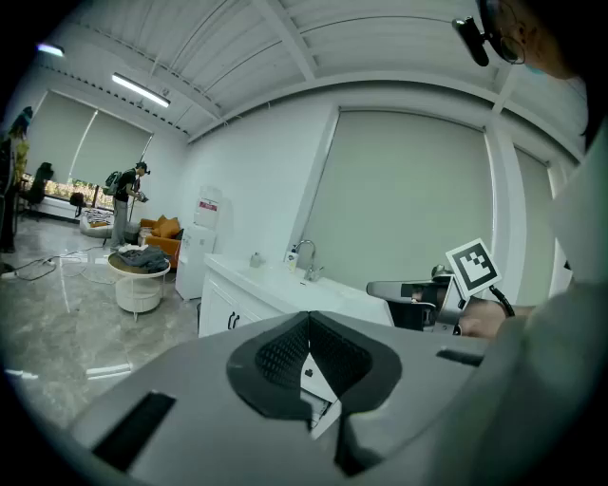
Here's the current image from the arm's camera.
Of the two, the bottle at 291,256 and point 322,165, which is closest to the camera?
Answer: the bottle at 291,256
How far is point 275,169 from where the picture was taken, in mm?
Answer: 1313 millimeters
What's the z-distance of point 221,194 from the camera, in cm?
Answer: 153.3 centimeters
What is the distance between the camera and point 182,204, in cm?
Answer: 232.0 centimeters
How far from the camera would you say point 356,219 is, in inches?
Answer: 42.9 inches
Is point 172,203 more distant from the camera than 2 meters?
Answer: yep
